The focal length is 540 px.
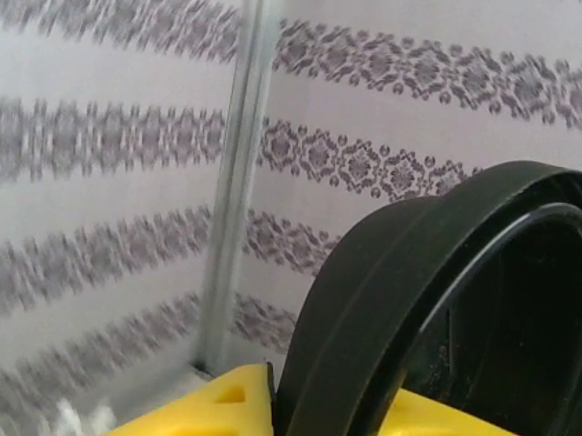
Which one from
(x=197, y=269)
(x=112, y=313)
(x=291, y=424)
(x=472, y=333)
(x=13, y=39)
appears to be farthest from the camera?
(x=197, y=269)

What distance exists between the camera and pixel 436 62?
640mm

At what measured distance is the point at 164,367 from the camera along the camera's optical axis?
78.9 cm

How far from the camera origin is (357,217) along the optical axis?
721 millimetres

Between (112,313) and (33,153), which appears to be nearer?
(33,153)

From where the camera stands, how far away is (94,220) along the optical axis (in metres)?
0.60

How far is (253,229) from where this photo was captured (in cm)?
80.5

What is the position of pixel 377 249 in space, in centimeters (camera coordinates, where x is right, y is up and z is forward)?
(1.4, -0.5, 8.9)

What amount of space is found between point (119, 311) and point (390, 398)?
2.151 ft

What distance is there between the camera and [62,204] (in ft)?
1.83

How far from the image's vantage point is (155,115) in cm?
63.6

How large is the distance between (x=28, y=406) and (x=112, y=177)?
26.1cm

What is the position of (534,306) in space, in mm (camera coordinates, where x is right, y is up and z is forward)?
(60, -22, 131)

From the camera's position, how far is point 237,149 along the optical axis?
30.48 inches

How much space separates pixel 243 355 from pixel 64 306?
1.068ft

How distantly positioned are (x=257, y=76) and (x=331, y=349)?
70.9 cm

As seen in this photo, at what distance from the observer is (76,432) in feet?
0.98

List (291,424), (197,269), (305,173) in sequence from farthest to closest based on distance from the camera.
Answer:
(197,269)
(305,173)
(291,424)

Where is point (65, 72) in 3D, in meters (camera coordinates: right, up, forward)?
(-0.213, 0.138, 0.515)

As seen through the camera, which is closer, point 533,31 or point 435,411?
point 435,411

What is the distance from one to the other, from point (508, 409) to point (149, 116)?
56.0 cm

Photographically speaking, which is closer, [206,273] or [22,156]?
[22,156]
